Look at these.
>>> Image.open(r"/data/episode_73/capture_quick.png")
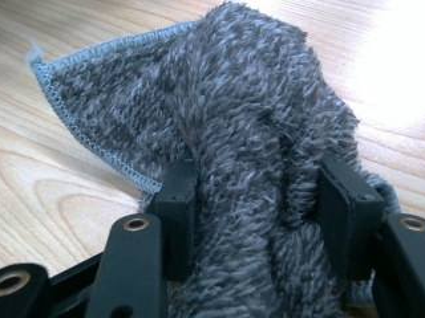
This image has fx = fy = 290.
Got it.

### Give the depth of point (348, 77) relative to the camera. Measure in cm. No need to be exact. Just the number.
16

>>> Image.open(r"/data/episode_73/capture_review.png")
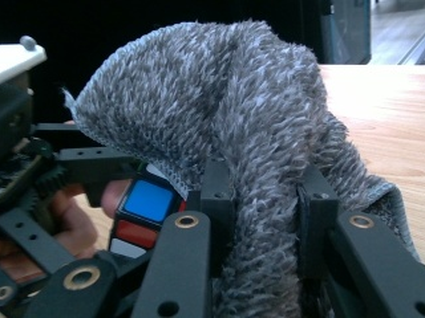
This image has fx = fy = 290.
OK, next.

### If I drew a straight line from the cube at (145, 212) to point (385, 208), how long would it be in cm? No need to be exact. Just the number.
9

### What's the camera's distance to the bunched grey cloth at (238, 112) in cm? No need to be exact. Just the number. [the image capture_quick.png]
8

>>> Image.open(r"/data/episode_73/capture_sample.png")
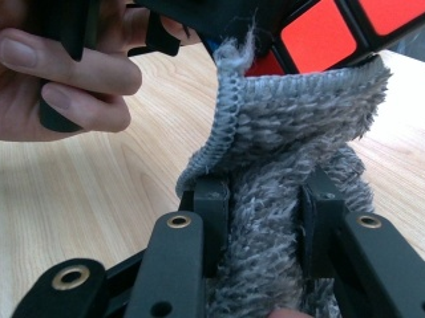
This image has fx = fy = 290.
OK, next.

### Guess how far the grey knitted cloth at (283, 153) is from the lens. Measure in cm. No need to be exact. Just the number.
8

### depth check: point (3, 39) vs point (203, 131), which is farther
point (203, 131)

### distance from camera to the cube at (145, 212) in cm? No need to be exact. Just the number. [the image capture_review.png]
13

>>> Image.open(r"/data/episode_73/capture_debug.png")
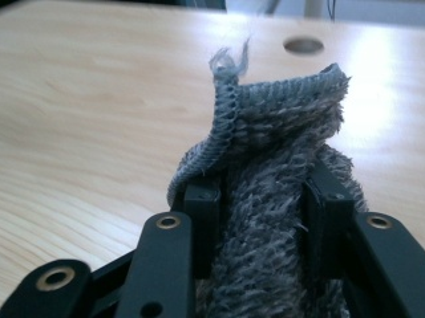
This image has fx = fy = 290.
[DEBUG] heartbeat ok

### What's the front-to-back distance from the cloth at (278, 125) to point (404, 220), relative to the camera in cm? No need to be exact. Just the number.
10

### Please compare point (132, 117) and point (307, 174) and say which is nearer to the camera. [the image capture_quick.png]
point (307, 174)

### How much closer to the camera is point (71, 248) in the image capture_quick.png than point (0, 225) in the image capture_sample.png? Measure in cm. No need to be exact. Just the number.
10

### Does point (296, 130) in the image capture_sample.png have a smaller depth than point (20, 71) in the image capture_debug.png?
yes

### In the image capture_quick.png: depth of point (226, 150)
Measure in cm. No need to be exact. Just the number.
8

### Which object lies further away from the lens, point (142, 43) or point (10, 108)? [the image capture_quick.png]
point (10, 108)

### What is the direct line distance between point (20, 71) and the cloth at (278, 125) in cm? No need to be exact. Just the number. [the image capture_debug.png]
41

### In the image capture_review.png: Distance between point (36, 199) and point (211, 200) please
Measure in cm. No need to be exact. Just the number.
12

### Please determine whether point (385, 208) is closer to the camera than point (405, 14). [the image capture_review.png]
yes

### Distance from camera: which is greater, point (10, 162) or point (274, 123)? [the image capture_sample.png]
point (10, 162)

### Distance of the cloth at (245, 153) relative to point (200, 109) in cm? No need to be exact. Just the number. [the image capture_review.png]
2

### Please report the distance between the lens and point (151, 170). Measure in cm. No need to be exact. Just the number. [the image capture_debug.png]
24

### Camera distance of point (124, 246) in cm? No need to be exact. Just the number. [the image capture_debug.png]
19

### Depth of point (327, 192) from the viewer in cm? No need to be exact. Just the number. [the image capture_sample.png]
7

